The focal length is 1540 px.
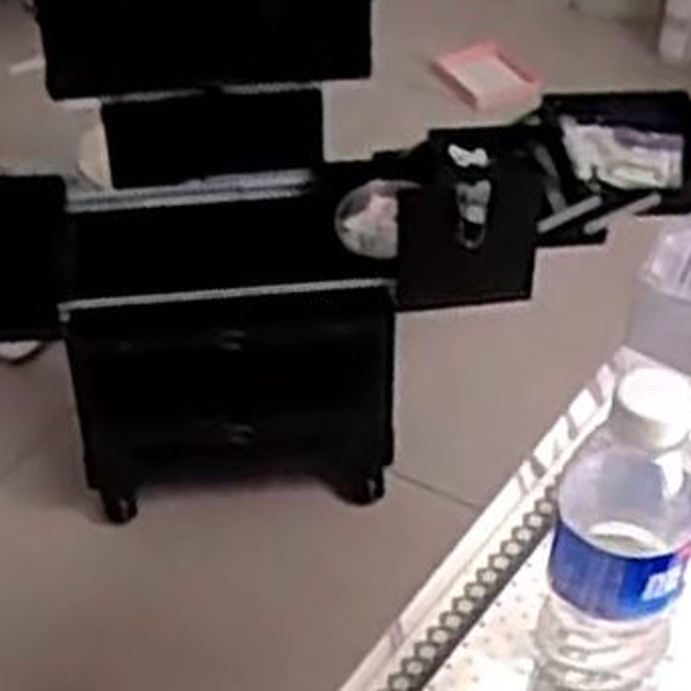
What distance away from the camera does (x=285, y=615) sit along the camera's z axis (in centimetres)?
196.7

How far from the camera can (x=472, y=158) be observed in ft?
5.875

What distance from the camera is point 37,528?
1851mm

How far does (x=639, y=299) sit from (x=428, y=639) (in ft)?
0.842

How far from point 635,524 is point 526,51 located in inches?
81.38

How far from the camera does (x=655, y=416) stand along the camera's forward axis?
24.11 inches

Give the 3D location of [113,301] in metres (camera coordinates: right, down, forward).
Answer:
(-0.246, -0.046, 1.628)

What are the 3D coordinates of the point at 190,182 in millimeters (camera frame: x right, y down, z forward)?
(-180, -187, 1792)

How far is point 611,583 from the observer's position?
649 mm

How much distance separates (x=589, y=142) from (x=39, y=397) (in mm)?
775

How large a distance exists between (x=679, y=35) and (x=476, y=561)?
1.912 meters

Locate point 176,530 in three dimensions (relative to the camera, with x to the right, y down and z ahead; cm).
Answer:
(-20.9, 22.8, 187.7)

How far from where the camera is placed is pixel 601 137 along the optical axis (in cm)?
174.4

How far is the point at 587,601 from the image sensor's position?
2.186 feet

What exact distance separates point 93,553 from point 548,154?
2.381 feet

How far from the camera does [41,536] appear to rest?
1858mm

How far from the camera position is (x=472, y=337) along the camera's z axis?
1.714 metres
